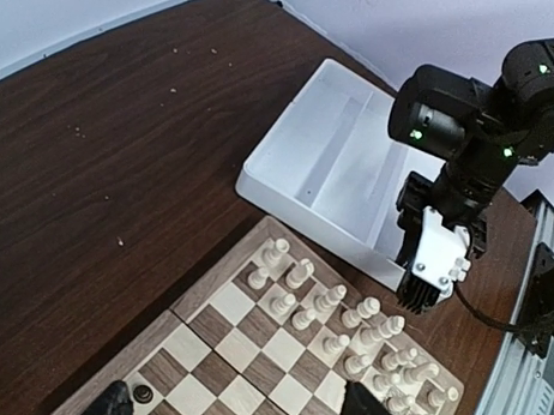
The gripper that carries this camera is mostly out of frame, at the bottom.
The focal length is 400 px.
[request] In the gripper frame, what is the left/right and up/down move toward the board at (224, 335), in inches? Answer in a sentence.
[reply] Move 0.4 inches to the left and 6.2 inches down.
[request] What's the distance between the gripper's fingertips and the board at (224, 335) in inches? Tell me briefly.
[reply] Looks like 9.7 inches.
